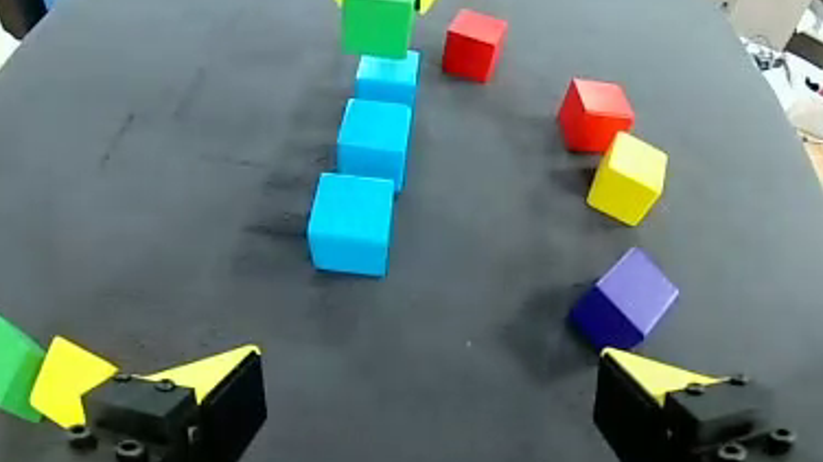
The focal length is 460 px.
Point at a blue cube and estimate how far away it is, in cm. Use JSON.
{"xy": [351, 215], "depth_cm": 17.5}
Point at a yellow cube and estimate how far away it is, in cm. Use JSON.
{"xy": [629, 182], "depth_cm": 20.7}
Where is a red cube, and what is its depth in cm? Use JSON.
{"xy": [594, 112], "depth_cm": 23.1}
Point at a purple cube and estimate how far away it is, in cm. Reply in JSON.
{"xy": [622, 307], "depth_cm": 16.2}
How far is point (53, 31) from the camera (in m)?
0.281
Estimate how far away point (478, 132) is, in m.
0.253
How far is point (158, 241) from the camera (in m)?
0.187
